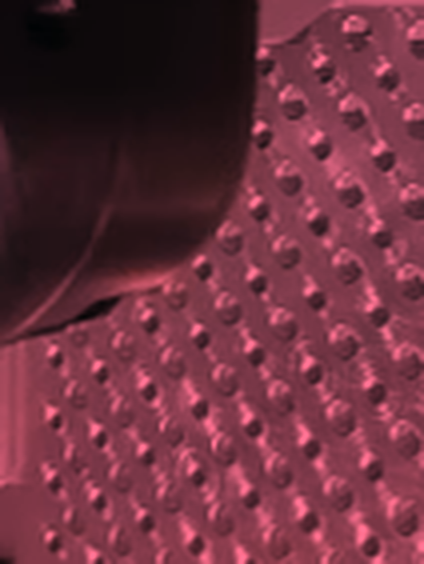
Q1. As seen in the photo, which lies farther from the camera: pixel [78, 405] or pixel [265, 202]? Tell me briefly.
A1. Farther: pixel [78, 405]

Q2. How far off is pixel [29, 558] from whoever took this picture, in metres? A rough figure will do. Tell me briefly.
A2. Roughly 0.43 m.

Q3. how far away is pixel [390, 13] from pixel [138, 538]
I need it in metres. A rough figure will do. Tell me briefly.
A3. ~0.18 m

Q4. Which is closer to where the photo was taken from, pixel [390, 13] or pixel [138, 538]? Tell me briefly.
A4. Going with pixel [390, 13].

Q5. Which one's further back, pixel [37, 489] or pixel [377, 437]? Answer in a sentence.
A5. Pixel [37, 489] is more distant.

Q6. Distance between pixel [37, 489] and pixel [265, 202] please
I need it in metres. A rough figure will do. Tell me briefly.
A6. Looks like 0.14 m.

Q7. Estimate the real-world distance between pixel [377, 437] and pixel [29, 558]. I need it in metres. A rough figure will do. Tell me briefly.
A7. 0.15 m

